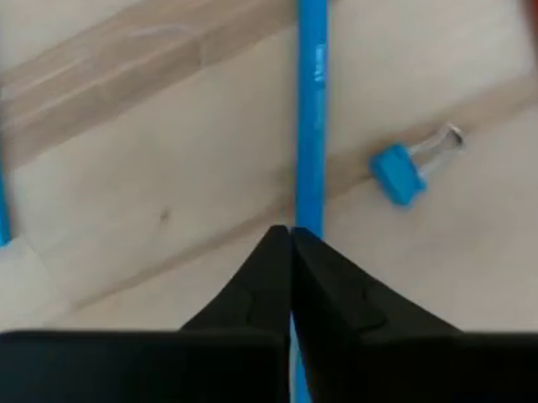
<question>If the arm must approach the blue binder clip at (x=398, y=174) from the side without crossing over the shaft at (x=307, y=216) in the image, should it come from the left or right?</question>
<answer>right</answer>
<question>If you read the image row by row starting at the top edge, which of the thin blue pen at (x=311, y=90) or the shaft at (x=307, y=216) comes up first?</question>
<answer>the thin blue pen</answer>
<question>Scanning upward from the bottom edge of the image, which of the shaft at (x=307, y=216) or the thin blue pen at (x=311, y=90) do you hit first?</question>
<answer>the shaft</answer>
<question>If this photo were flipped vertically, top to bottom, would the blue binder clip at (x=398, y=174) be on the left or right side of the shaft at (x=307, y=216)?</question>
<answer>right</answer>
